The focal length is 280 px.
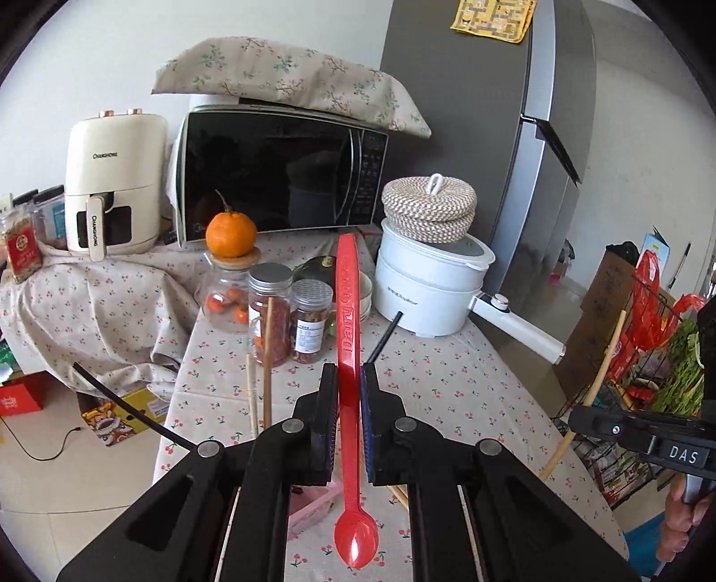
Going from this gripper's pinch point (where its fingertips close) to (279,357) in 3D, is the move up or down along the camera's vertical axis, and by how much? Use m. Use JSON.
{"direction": "down", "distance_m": 0.049}

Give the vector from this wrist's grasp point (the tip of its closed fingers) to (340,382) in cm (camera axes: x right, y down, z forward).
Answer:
(-0.4, 0.1, -1.1)

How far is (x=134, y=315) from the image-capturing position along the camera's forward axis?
428mm

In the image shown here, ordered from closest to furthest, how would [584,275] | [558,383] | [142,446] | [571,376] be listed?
[142,446]
[571,376]
[558,383]
[584,275]

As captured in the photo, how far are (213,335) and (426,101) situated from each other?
2.706ft

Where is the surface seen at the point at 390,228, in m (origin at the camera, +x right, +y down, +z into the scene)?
(0.075, -0.137, 0.491)

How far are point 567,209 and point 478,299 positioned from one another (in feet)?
2.818

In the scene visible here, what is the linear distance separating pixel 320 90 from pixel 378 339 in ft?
1.629

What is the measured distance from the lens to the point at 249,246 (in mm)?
407

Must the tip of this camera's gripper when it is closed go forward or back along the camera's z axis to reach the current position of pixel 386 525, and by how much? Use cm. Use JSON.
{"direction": "forward", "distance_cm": 9.2}

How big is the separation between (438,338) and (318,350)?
25.8cm

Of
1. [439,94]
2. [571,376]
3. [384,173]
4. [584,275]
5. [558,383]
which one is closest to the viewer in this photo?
[439,94]

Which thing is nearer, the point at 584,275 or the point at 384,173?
the point at 384,173

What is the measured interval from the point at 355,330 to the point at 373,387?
0.029 m

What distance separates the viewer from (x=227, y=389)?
0.345 metres

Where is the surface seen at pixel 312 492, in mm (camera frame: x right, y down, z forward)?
(-41, 206, 244)

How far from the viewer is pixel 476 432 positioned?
347mm

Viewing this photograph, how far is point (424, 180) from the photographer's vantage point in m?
0.496

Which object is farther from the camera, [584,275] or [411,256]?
[584,275]

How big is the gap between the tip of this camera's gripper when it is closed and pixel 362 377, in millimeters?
17

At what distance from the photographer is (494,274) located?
0.621 meters

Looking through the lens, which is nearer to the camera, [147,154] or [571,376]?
[147,154]

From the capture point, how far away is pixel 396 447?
7.4cm

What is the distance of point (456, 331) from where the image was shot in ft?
1.782

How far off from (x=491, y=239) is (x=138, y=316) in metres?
0.820

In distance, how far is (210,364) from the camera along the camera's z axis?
0.374 metres

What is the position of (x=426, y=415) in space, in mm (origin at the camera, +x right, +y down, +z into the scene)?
(113, 167, 371)
